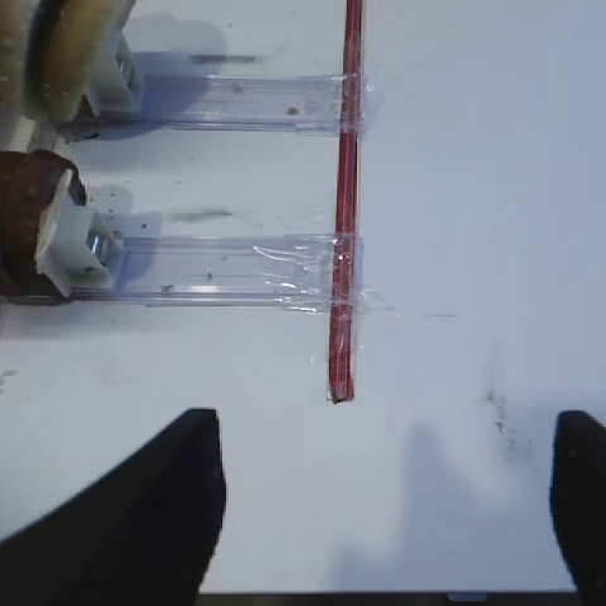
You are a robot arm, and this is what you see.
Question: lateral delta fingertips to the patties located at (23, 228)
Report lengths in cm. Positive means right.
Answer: -14.1

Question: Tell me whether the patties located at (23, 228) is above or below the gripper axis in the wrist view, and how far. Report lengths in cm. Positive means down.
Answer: -0.5

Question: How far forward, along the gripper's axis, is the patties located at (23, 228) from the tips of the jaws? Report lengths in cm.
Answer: 13.7

